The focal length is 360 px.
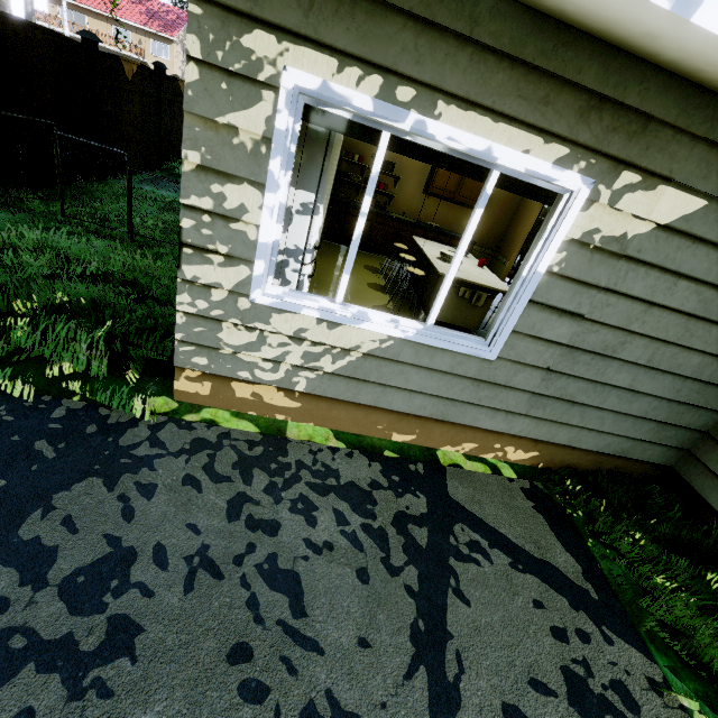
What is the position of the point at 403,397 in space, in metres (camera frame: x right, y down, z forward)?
(0.39, 0.34, 3.15)

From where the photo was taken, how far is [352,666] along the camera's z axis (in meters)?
1.85

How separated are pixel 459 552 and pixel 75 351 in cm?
362

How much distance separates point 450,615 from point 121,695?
1.72 meters

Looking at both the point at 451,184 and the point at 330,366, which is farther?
the point at 451,184

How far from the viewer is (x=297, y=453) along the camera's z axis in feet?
9.55

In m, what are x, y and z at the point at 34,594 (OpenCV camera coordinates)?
(-1.56, 1.13, 1.73)

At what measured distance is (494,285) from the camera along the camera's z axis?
16.1ft

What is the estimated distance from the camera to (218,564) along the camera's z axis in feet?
6.77

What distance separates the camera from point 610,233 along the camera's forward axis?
2484 millimetres

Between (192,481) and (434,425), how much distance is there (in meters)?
2.07

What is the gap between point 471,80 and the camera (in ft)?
6.57

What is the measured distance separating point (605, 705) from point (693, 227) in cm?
305

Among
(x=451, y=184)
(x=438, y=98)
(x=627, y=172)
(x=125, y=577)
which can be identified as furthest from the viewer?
(x=451, y=184)

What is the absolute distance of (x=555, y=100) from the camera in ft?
6.80

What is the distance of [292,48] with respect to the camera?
6.23ft

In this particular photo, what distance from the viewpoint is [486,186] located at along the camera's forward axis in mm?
2318

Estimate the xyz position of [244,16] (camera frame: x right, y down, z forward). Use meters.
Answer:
(-0.59, -1.75, 1.83)

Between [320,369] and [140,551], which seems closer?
[140,551]

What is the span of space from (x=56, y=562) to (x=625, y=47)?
4071mm

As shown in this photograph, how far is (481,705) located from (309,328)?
8.03 ft

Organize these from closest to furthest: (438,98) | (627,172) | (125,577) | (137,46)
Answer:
(125,577), (438,98), (627,172), (137,46)

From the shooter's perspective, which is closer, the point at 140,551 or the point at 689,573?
the point at 140,551
